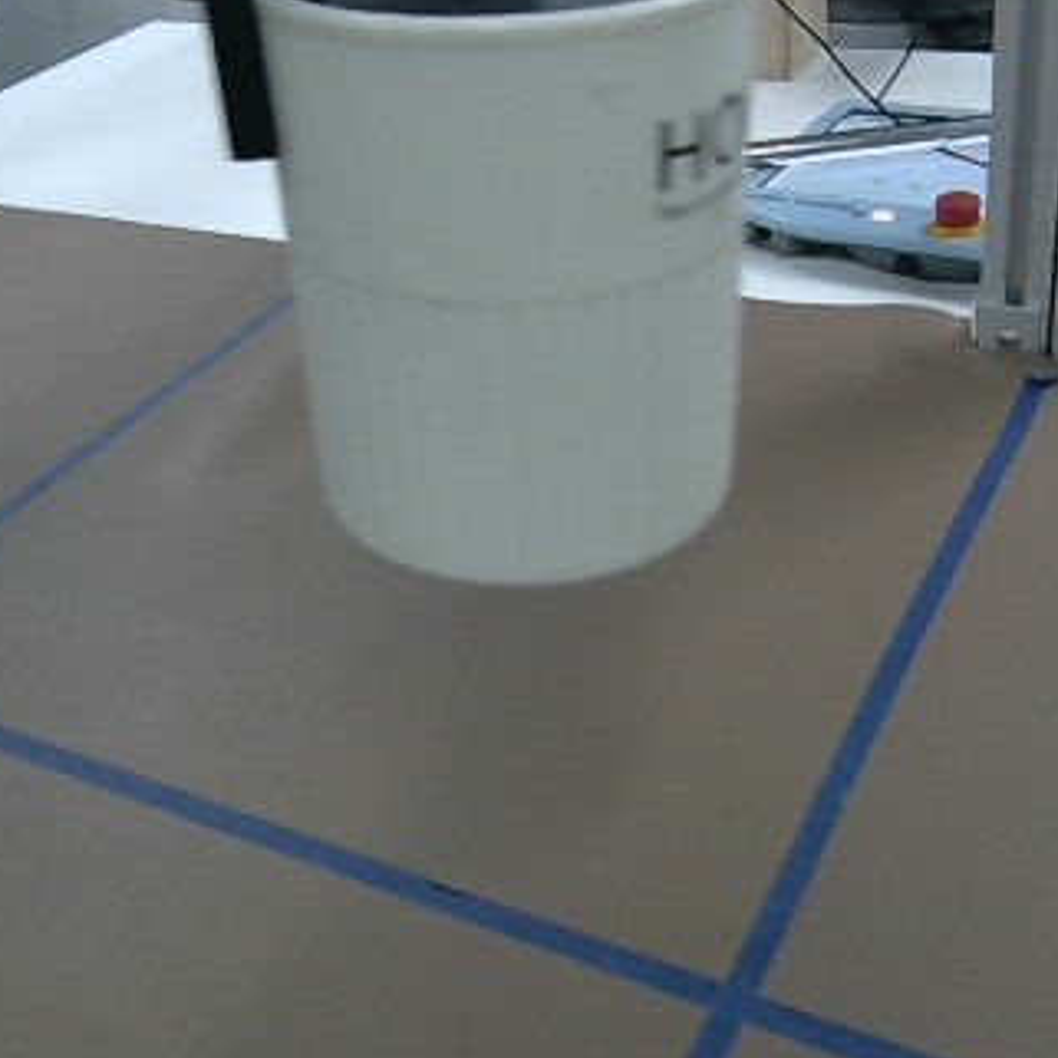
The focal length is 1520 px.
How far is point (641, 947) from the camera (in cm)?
43.8
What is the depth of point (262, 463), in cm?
69.7
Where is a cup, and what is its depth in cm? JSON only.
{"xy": [509, 97], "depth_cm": 24.1}
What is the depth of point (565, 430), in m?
0.27
